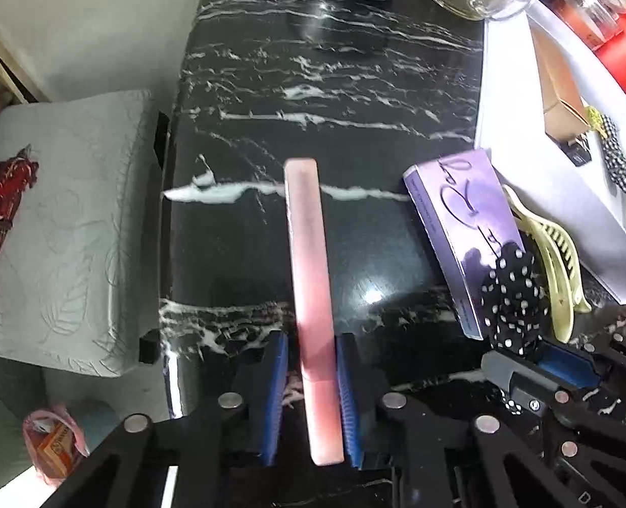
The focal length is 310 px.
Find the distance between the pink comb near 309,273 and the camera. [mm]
125 mm
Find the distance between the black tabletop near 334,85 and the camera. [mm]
155 mm
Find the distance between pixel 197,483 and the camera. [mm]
47 mm
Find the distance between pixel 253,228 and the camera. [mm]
134 mm
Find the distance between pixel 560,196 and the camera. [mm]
132 mm
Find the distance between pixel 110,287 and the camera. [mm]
374 mm
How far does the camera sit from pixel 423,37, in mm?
179 mm
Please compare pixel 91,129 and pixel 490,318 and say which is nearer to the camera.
pixel 490,318
